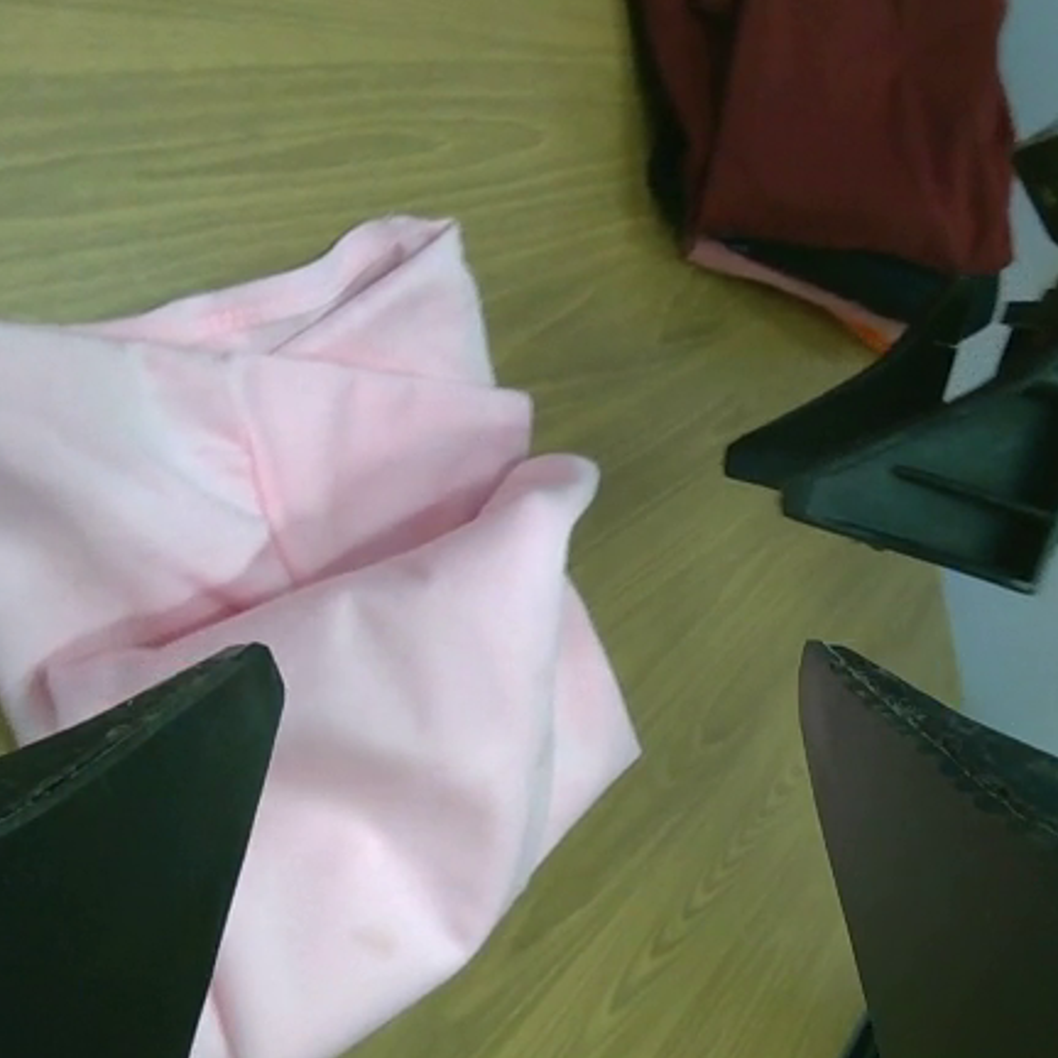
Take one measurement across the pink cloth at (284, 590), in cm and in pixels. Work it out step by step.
Physical span ≈ 19.5 cm
Endpoints: (11, 721), (568, 455)
Span in pixels = √((568 - 11)² + (721 - 455)²) = 617 px
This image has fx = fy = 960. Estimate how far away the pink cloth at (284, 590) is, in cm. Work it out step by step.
Depth = focal length · physical span / span in pixels = 960 · 19.5 / 617 = 30.3 cm
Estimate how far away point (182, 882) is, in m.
0.11
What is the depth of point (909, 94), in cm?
52.8
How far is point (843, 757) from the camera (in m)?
0.13
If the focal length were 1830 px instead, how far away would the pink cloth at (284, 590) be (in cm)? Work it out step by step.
Depth = focal length · physical span / span in pixels = 1830 · 19.5 / 617 = 57.8 cm
